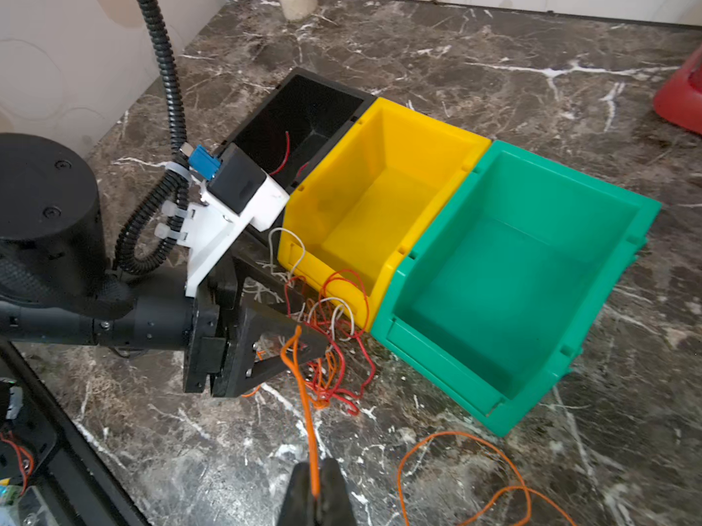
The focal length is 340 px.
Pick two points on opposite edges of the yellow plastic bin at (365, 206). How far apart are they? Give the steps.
True span: about 18.0 cm
Opposite edges: (314, 287), (426, 116)
Apparent span = sqrt((426 - 314)^2 + (287 - 116)^2) = 204 px
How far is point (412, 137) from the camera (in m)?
0.329
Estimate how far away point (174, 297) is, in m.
0.223
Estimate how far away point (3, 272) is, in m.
0.138
